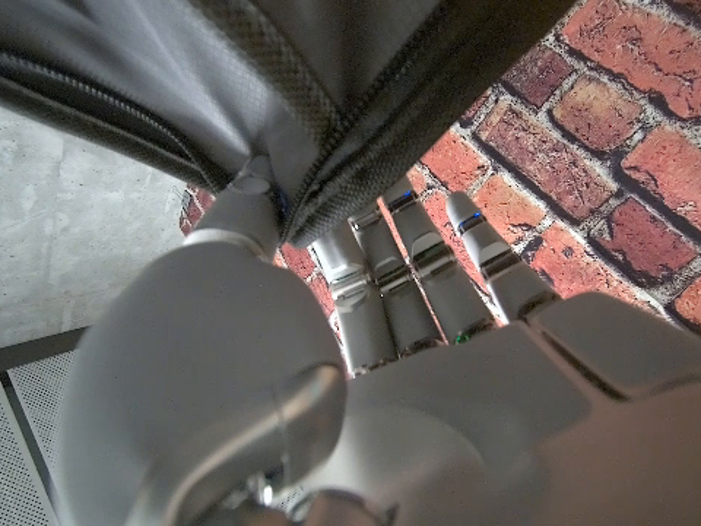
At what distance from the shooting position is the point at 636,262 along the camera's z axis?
1.105 ft

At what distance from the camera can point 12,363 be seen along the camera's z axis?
118.2 cm

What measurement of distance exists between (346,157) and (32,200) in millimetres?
1176

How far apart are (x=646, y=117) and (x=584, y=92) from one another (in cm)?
6.9

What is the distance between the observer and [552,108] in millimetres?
381

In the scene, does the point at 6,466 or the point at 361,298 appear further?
the point at 6,466

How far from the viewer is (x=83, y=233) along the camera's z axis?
3.527ft

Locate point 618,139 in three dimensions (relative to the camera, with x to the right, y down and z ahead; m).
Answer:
(0.306, -0.129, 0.343)

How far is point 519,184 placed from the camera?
15.95 inches

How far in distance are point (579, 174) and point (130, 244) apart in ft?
4.334

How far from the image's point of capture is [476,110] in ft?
1.422

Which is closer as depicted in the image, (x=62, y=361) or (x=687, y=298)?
(x=687, y=298)

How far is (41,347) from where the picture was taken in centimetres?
124.7

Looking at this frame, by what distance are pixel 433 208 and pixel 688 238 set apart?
0.961 feet

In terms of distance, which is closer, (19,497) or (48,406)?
(19,497)

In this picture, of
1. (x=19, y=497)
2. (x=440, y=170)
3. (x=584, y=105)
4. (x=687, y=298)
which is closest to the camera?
(x=687, y=298)

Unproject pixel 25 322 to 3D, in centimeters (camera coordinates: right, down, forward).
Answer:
(-104.7, 17.9, 117.0)

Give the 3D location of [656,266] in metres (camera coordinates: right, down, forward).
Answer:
(0.339, 0.004, 0.327)

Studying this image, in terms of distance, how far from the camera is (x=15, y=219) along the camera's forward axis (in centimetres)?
93.8

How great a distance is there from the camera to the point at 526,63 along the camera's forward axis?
1.299 feet

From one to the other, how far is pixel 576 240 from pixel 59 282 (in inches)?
56.25

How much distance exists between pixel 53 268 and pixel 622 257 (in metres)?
1.428

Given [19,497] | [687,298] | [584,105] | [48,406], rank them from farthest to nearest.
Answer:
[48,406] > [19,497] > [584,105] > [687,298]
